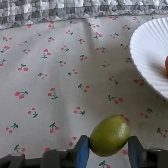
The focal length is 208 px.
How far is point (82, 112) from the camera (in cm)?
22.7
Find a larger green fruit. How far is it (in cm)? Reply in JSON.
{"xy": [110, 139], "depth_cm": 14.0}
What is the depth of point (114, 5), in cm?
36.2
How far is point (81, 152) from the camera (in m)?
0.116
